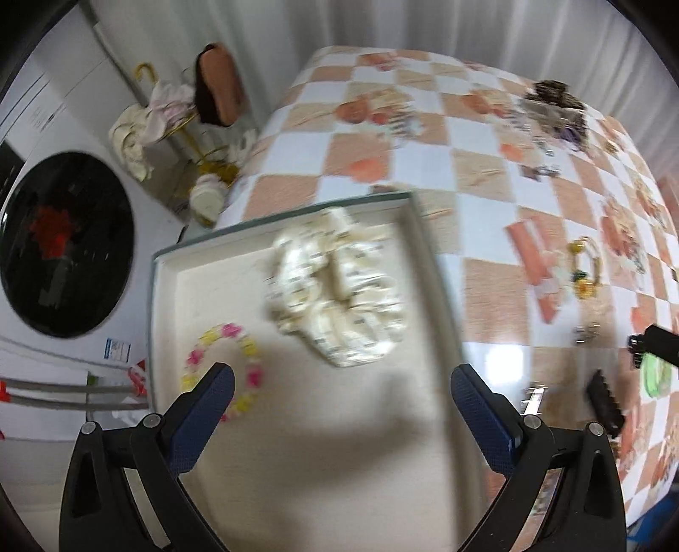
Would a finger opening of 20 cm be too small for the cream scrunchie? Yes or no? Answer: no
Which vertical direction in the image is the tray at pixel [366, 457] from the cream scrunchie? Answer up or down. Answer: down
